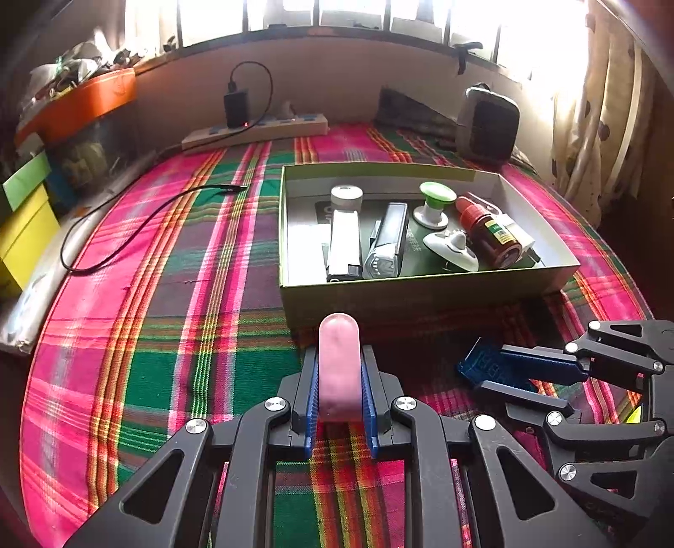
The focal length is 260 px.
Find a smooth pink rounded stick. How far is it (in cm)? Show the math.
Position in the image: (340, 393)
Edges: (318, 367), (360, 367)
Span in the image = 360 - 318 = 42 px
Physical span: about 1.7 cm
Distance from the camera = focal length * physical span / span in the image = 260 * 1.7 / 42 = 10.5 cm
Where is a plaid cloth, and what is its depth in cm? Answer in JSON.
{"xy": [179, 331], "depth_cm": 14.1}
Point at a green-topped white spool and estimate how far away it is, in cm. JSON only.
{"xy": [429, 216], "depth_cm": 21.3}
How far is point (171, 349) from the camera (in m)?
0.132
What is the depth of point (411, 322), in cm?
15.2
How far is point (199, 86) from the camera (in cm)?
34.7
